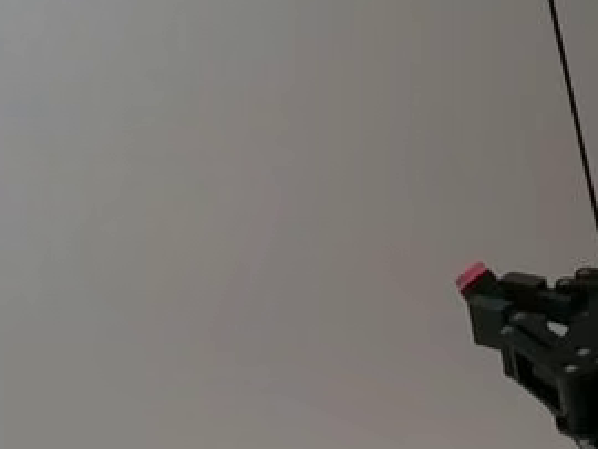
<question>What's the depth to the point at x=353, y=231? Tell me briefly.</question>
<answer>Somewhere near 20.3 inches.</answer>
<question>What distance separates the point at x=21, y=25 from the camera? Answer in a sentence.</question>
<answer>The point at x=21, y=25 sits about 17.6 inches away.</answer>
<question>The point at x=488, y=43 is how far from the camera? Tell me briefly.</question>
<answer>Close to 20.9 inches.</answer>
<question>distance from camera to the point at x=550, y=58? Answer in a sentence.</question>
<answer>I'd say 21.5 inches.</answer>
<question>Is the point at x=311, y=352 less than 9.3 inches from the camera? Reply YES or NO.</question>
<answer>NO.</answer>
